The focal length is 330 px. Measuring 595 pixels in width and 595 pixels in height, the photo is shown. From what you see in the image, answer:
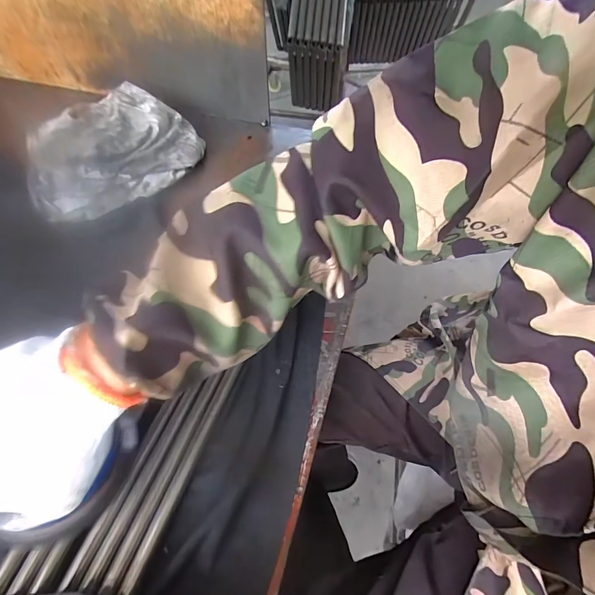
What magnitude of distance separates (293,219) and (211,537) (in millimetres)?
248

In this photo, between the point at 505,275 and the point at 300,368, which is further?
the point at 300,368

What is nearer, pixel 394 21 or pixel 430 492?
pixel 430 492

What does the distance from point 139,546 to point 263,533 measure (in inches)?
3.75

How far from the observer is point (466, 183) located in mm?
173

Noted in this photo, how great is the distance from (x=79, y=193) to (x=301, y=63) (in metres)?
1.084

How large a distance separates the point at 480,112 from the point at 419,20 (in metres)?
1.931

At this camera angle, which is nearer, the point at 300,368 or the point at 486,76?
the point at 486,76

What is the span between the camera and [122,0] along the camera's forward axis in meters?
0.512

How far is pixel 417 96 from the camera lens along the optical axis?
18.5 cm

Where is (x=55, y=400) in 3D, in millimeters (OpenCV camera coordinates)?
(-149, 63, 204)

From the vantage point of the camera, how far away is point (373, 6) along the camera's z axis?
5.190ft

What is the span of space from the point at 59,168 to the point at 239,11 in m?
0.342

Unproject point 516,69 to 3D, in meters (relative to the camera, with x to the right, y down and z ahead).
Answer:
(0.106, -0.110, 0.161)

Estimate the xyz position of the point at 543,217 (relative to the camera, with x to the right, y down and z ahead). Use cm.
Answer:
(13.0, -4.2, 17.6)

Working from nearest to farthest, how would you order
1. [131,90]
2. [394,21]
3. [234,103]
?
[131,90], [234,103], [394,21]

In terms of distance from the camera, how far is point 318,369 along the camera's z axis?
34.8 centimetres

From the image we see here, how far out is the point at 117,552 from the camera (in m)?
0.255

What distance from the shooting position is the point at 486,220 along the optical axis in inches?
7.83

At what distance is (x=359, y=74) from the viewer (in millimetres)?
1523

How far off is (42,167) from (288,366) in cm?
45.3

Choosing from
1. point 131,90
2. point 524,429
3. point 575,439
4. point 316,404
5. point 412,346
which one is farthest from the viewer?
point 131,90

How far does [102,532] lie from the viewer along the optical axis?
264 mm
